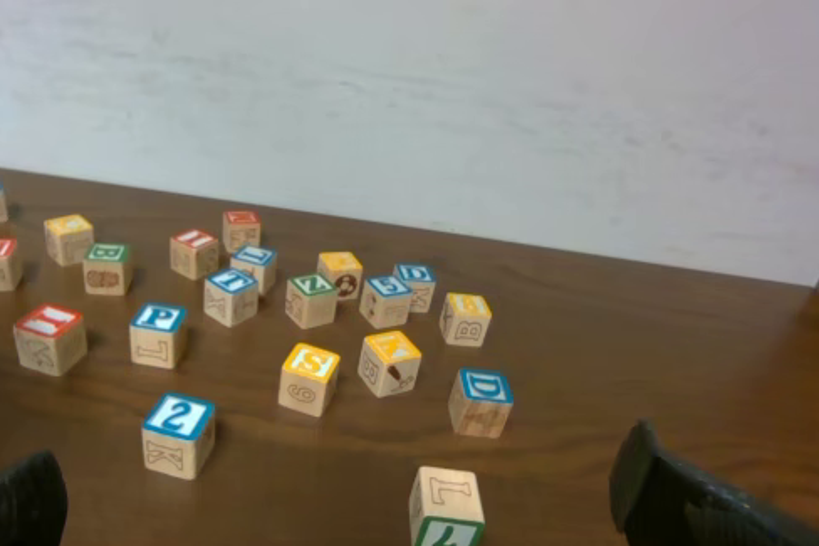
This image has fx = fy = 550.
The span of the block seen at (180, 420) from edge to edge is 3.9 centimetres.
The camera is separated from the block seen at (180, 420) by 28.3 centimetres.
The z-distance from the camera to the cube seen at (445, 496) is 26.7 centimetres.
